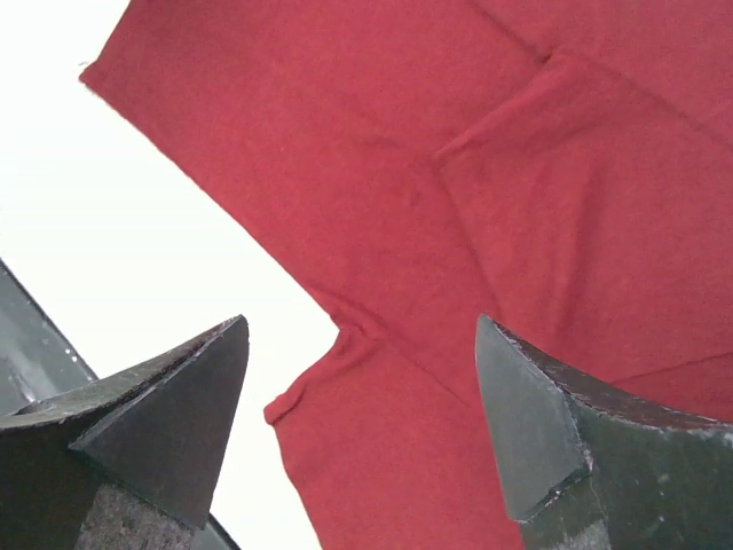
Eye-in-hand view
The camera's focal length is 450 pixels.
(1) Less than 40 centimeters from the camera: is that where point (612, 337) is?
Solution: yes
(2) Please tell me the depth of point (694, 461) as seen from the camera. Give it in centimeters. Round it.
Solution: 5 centimeters
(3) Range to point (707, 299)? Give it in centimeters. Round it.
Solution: 25 centimeters
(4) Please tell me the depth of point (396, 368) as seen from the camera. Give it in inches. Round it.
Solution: 12 inches
